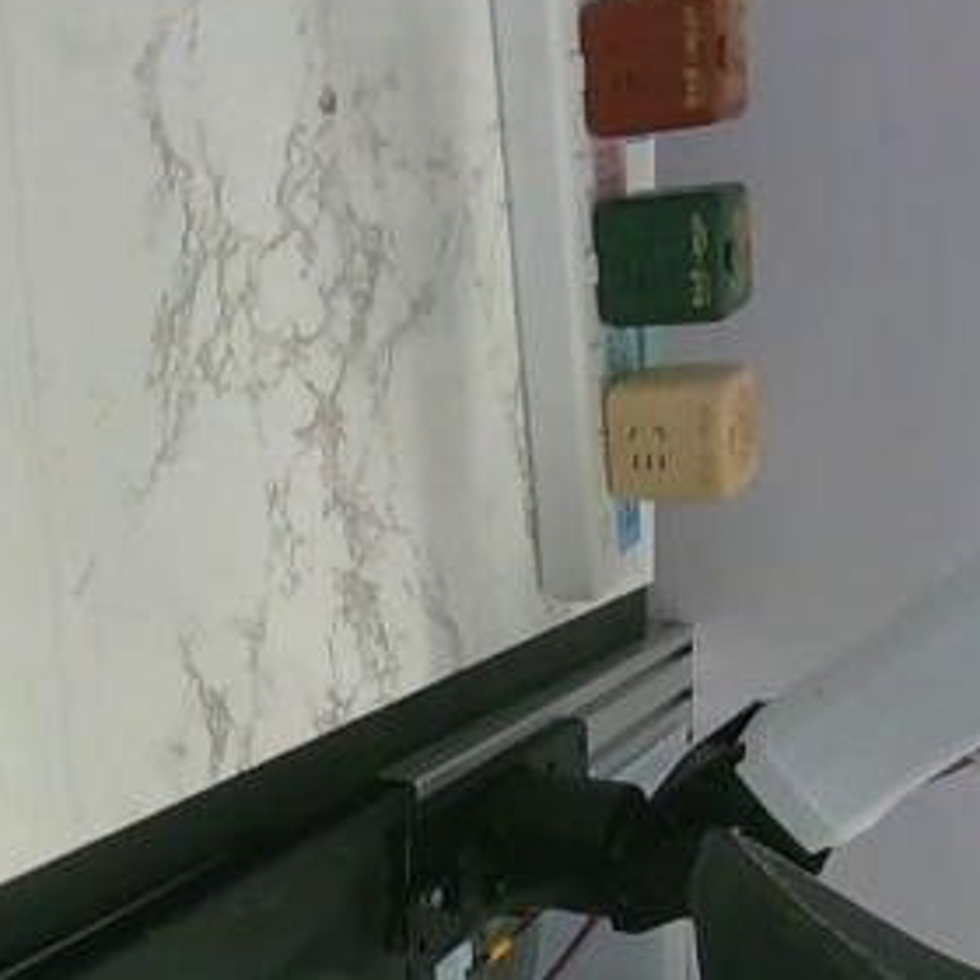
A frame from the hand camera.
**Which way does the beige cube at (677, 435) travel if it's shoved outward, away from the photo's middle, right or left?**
right

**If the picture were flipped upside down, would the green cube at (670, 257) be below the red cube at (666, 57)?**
no

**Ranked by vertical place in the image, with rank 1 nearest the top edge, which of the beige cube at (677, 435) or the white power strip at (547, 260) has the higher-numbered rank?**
the beige cube

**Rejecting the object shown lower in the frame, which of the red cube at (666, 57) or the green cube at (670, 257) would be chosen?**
the red cube

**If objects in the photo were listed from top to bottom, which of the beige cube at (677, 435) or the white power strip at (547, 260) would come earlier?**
the white power strip

